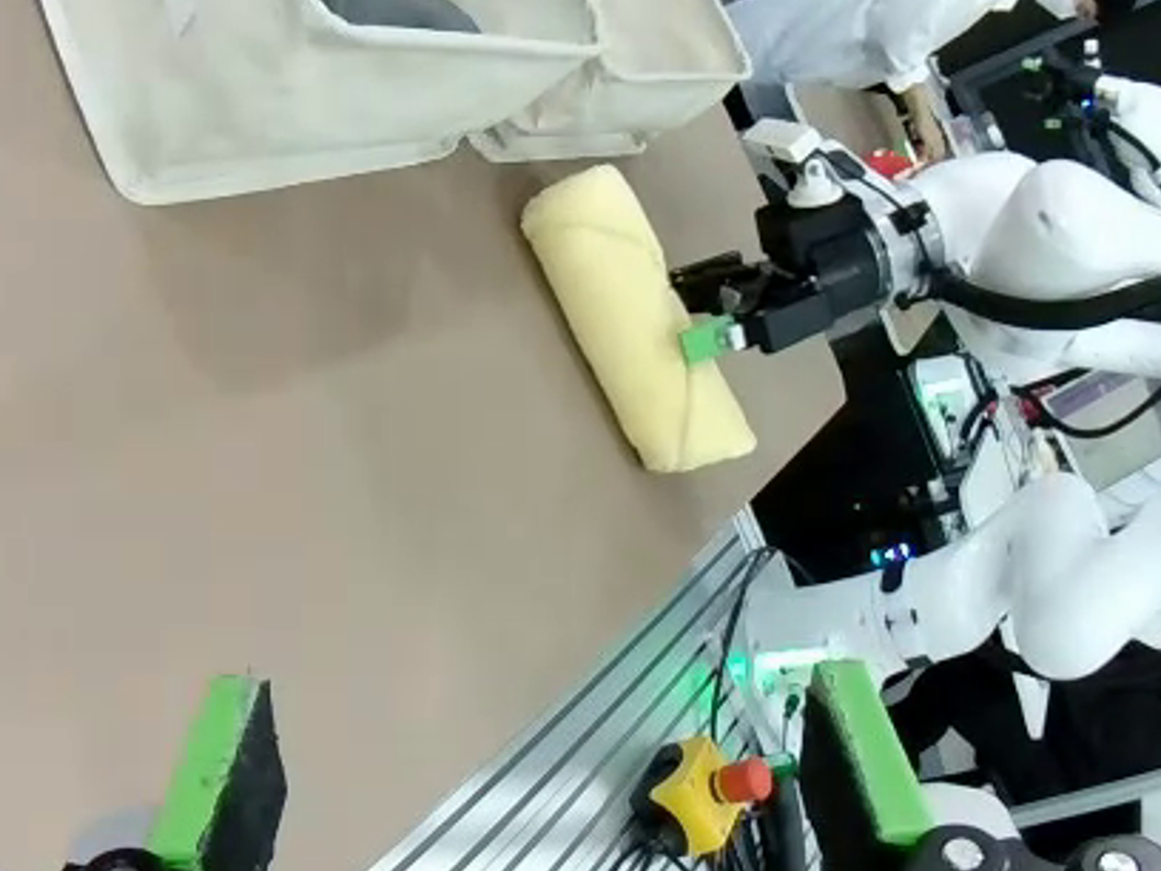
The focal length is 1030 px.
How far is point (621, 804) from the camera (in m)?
0.820
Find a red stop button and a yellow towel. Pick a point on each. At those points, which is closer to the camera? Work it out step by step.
Red stop button: pixel (729, 787), depth ≈ 81.5 cm
Yellow towel: pixel (635, 317), depth ≈ 68.7 cm
Compare the depths: 68.7 < 81.5
Answer: yellow towel
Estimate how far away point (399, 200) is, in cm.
60.0
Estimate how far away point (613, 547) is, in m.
0.662
